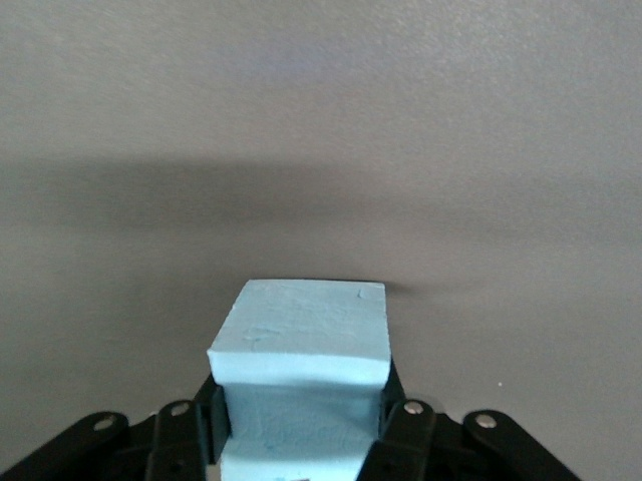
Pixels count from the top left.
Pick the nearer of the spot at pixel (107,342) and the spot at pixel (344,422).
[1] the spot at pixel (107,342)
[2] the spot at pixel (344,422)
[2]

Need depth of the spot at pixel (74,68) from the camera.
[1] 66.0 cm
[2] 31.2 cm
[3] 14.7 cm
[3]

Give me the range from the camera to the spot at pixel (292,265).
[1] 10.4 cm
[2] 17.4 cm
[2]

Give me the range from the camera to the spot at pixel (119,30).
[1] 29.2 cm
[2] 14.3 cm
[2]

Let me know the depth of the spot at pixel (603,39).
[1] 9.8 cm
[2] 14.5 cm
[2]

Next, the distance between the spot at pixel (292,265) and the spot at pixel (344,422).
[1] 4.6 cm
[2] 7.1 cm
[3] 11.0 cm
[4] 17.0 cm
[2]

